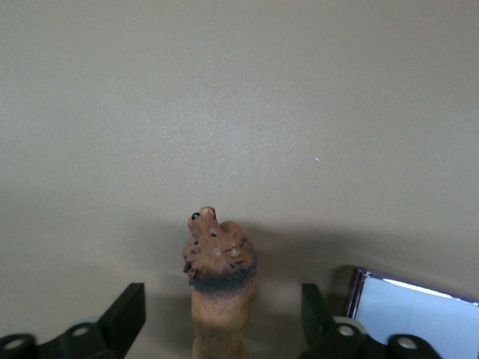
Check the distance from my fingertips to the lion statue near (218, 288). No need to be exact. Spell it out.
Two inches
